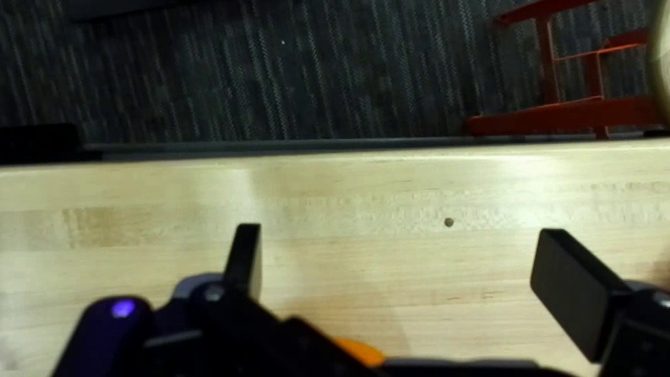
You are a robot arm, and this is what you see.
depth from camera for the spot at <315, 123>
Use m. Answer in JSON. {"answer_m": 1.283}
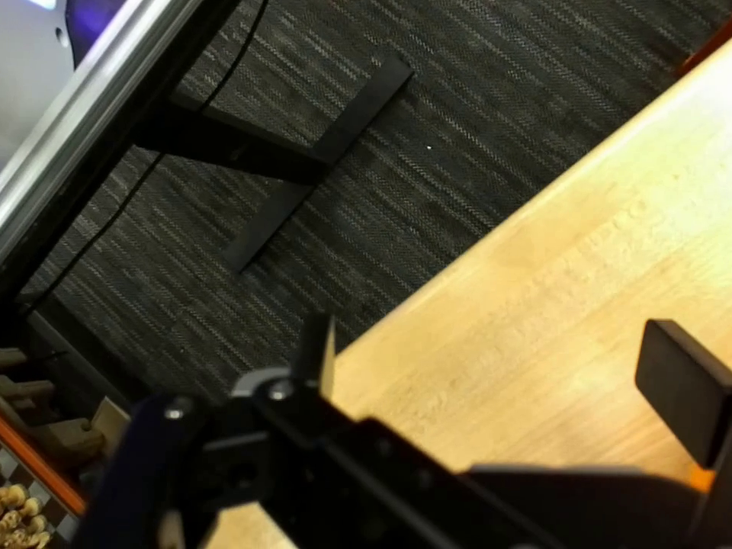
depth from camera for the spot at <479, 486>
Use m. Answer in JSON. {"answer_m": 0.081}
